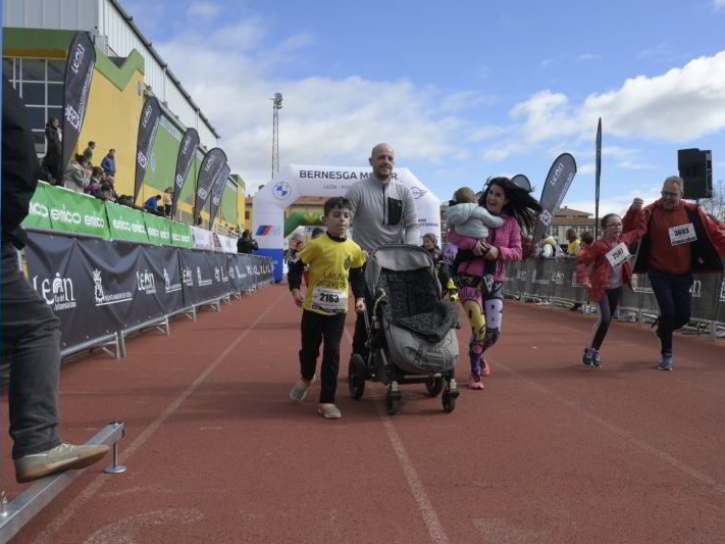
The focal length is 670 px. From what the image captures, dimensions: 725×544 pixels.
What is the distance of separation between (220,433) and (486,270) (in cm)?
282

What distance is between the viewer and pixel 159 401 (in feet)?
19.5

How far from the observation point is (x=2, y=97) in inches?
100

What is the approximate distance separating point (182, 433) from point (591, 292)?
5.10m

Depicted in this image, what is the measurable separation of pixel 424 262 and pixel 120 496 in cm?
309

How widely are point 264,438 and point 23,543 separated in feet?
6.12

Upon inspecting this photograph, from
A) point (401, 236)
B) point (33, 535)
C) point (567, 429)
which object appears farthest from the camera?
point (401, 236)

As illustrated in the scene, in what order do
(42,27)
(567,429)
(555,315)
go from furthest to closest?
(42,27)
(555,315)
(567,429)

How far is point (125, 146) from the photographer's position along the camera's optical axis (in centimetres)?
3346

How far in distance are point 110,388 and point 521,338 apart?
21.2ft

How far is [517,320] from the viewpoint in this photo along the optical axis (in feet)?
45.0

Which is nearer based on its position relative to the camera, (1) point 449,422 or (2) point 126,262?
(1) point 449,422

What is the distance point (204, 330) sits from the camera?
1187 cm

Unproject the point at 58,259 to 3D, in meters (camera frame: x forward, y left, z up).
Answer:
(6.95, 3.04, 0.12)

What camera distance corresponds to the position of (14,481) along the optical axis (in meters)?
3.81

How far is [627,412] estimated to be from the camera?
5365 mm

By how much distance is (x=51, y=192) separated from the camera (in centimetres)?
892

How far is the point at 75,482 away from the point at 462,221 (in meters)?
3.76

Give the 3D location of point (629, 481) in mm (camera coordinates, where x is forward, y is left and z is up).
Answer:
(3675, -1503, -1176)

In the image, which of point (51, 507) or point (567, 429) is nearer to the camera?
point (51, 507)

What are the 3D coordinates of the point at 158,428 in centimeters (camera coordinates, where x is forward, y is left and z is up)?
(501, 148, -114)

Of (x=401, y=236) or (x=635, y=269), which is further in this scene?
(x=635, y=269)

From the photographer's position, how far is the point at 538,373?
289 inches
